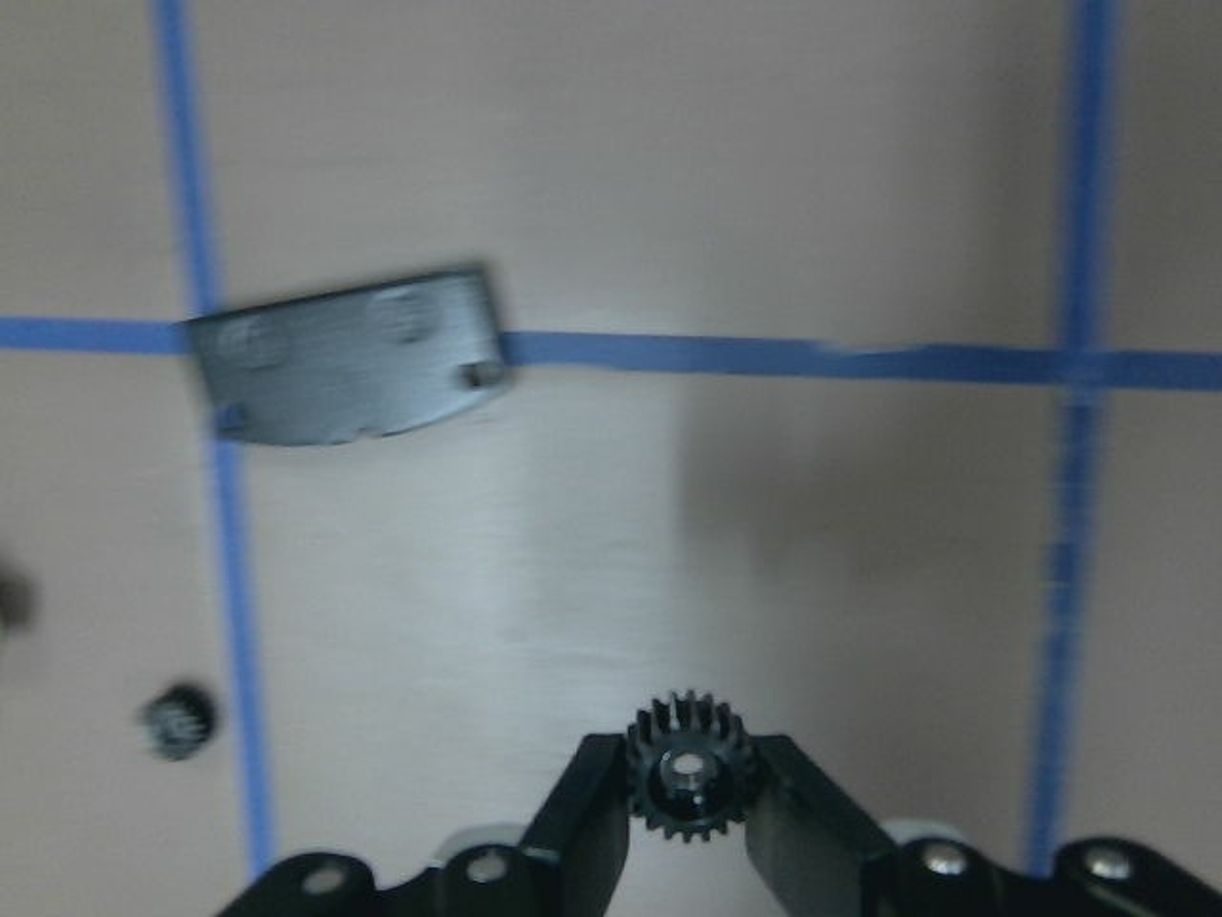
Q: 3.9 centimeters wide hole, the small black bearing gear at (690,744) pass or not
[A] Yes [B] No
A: A
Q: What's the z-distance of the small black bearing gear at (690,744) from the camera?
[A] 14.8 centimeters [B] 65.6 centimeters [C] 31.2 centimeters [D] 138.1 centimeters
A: A
